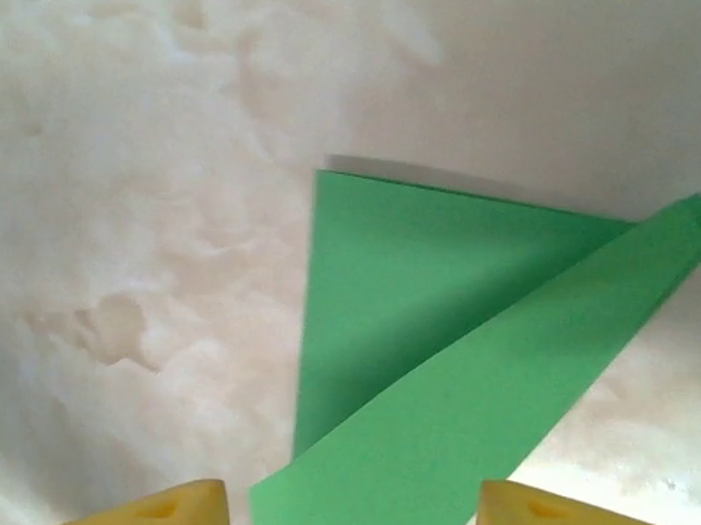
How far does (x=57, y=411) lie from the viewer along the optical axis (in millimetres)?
238

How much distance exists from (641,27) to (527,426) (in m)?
0.084

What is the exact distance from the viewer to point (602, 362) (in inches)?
4.77

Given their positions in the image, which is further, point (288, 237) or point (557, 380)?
point (288, 237)

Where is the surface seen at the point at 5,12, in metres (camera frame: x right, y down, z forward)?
(-0.121, -0.088, 0.209)

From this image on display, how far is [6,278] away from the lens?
0.787ft

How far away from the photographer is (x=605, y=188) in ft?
0.382

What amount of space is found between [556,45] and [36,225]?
192 millimetres

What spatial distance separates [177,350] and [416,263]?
0.093 m

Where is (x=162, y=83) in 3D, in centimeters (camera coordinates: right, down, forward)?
(-5.5, -5.2, 17.5)

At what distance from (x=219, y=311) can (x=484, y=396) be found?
84 mm

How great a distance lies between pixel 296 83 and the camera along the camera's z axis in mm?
150

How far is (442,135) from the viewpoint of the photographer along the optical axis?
0.434ft

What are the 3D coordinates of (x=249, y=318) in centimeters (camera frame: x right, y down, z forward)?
(-2.9, 1.7, 17.2)

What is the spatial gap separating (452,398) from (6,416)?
8.67 inches

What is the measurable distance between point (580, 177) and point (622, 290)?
0.078 ft

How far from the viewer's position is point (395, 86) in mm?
136

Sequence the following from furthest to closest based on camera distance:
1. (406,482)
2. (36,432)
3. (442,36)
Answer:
(36,432), (406,482), (442,36)

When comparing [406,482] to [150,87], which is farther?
[150,87]

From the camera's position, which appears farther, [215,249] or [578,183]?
[215,249]

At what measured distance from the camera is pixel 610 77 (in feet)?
0.370

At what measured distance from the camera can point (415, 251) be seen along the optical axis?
140 mm

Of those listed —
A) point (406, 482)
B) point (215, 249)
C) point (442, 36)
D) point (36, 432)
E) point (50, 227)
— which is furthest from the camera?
point (36, 432)
